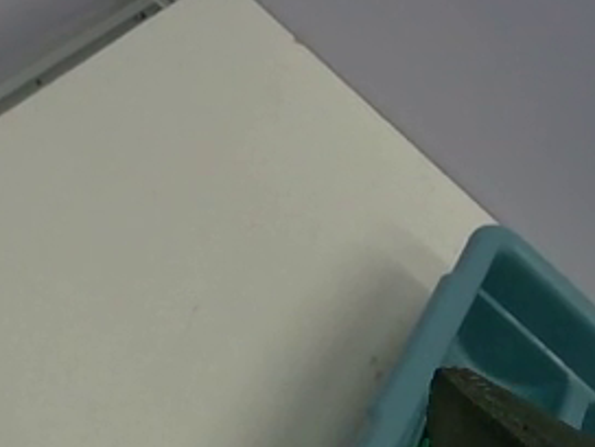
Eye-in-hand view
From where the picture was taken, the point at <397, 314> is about 64.3 centimeters away.
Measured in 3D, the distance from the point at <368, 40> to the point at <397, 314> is 25.0 centimeters.
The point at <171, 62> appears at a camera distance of 66.8 centimeters.
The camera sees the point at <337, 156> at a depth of 71.4 centimeters.
